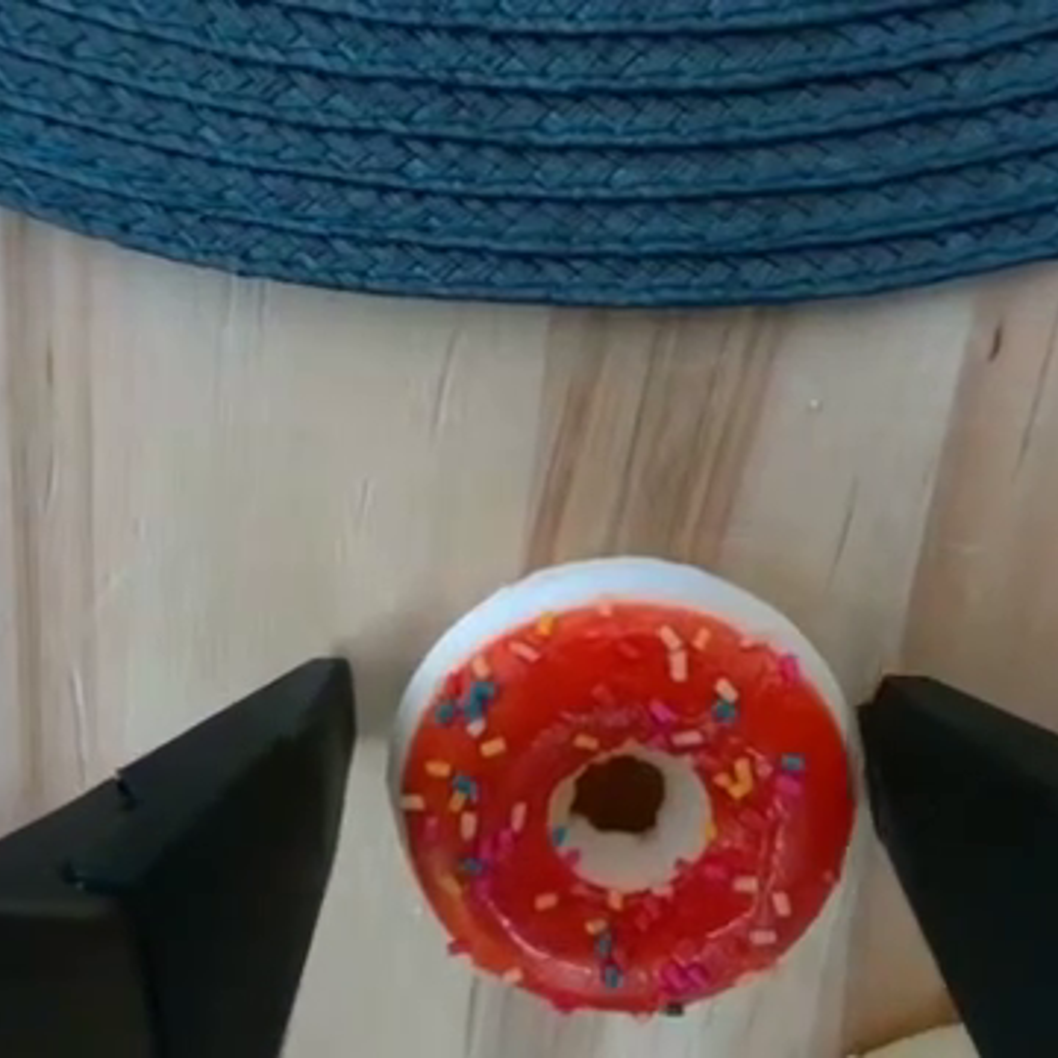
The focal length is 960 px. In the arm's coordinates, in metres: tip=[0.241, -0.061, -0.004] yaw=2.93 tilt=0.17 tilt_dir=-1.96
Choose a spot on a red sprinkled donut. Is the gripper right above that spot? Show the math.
Red sprinkled donut: at (624, 774)
Where the gripper would land: (613, 704)
Error right in the image ≈ 0.000 m
Error up in the image ≈ -0.005 m
Image right, in the arm's axes = (cos(yaw), sin(yaw)) = (cos(2.93), sin(2.93)) = (-0.978, 0.210)
Image up, in the arm's axes = (-sin(yaw), cos(yaw)) = (-0.210, -0.978)
Move = error right * image right + error up * image up = 0.000 * (-0.978, 0.210) + (-0.005) * (-0.210, -0.978) = (0.001, 0.005) m
Target = tip + move = (0.241, -0.061) + (0.001, 0.005) = (0.242, -0.056) m
Distance to move = sqrt(0.001^2 + 0.005^2) = 0.005 m
Lined up (within 0.02 m)? 0.005 < 0.02, so yes
